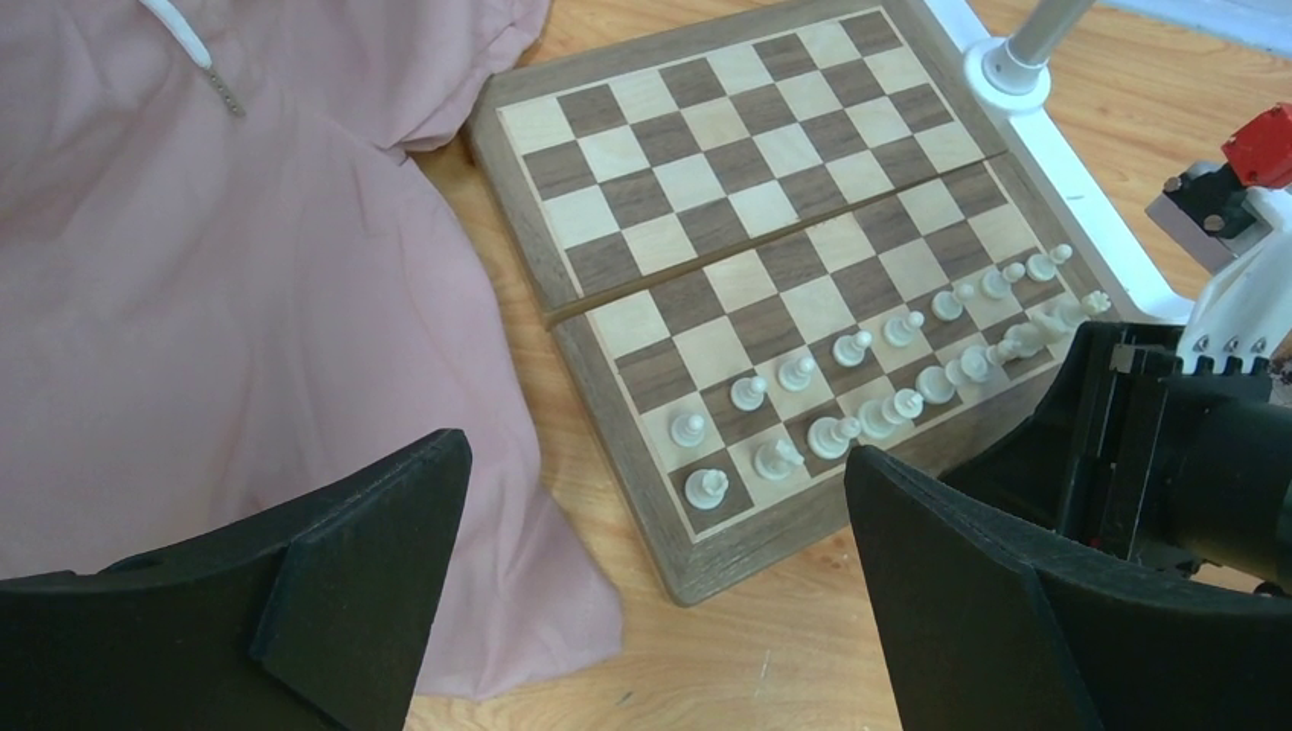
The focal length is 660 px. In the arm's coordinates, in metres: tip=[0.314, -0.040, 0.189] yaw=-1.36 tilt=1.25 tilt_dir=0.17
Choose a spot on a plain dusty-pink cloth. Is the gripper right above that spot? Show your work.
Plain dusty-pink cloth: pixel (253, 326)
Going straight down, the gripper lands at: (611, 547)
Error right in the picture ~ -0.139 m
Error up in the picture ~ 0.063 m
Picture right, in the arm's axes = (cos(yaw), sin(yaw)) = (cos(-1.36), sin(-1.36)) = (0.209, -0.978)
Picture up, in the arm's axes = (-sin(yaw), cos(yaw)) = (0.978, 0.209)
Move = error right * picture right + error up * picture up = -0.139 * (0.209, -0.978) + 0.063 * (0.978, 0.209) = (0.033, 0.149) m
New position = tip + move = (0.314, -0.040) + (0.033, 0.149) = (0.347, 0.109) m
Length of the move = sqrt(0.033**2 + 0.149**2) = 0.153 m
Lined up (within 0.02 m)? 0.153 >= 0.02, so no
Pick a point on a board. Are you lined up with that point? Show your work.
Board: pixel (710, 133)
Going straight down, the gripper lands at: (611, 547)
Error right in the picture ~ 0.043 m
Error up in the picture ~ 0.218 m
Picture right, in the arm's axes = (cos(yaw), sin(yaw)) = (cos(-1.36), sin(-1.36)) = (0.209, -0.978)
Picture up, in the arm's axes = (-sin(yaw), cos(yaw)) = (0.978, 0.209)
Move = error right * picture right + error up * picture up = 0.043 * (0.209, -0.978) + 0.218 * (0.978, 0.209) = (0.222, 0.004) m
New position = tip + move = (0.314, -0.040) + (0.222, 0.004) = (0.536, -0.036) m
Length of the move = sqrt(0.222**2 + 0.004**2) = 0.222 m
Lined up (within 0.02 m)? 0.222 >= 0.02, so no
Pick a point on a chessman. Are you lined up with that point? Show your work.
Chessman: pixel (890, 411)
Going straight down, the gripper lands at: (611, 547)
Error right in the picture ~ 0.122 m
Error up in the picture ~ 0.058 m
Picture right, in the arm's axes = (cos(yaw), sin(yaw)) = (cos(-1.36), sin(-1.36)) = (0.209, -0.978)
Picture up, in the arm's axes = (-sin(yaw), cos(yaw)) = (0.978, 0.209)
Move = error right * picture right + error up * picture up = 0.122 * (0.209, -0.978) + 0.058 * (0.978, 0.209) = (0.082, -0.107) m
New position = tip + move = (0.314, -0.040) + (0.082, -0.107) = (0.396, -0.147) m
Length of the move = sqrt(0.082**2 + (-0.107)**2) = 0.135 m
Lined up (within 0.02 m)? 0.135 >= 0.02, so no
